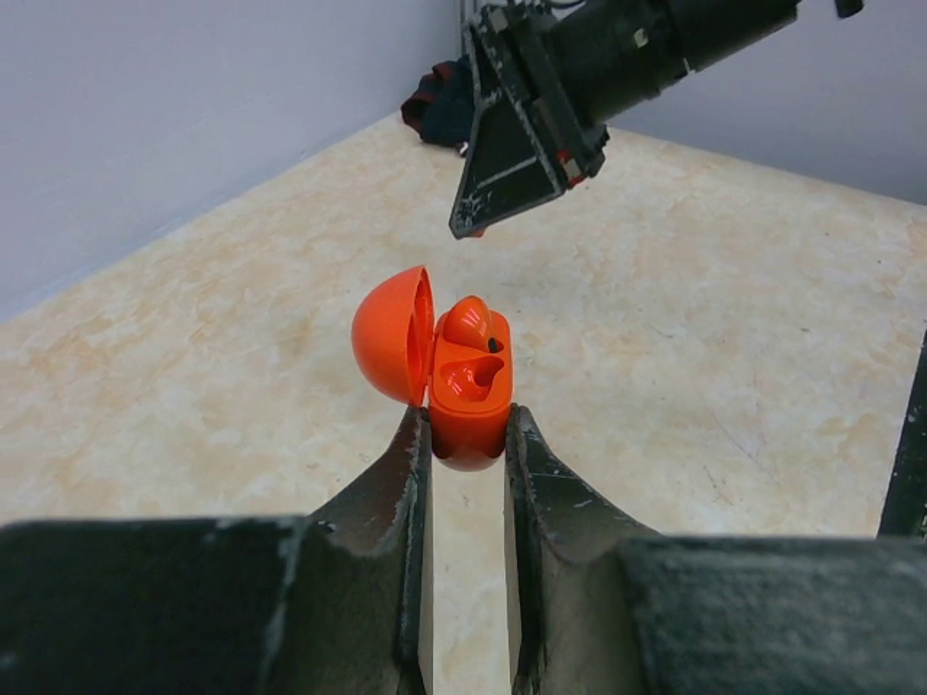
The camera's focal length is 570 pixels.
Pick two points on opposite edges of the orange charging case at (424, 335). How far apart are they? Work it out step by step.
True span ≈ 4.6 cm
Edges: (379, 286), (505, 424)
Apparent span = √((505 − 379)² + (424 − 286)²) = 187 px
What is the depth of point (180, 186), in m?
0.632
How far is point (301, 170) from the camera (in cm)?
72.4
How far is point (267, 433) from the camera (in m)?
0.428
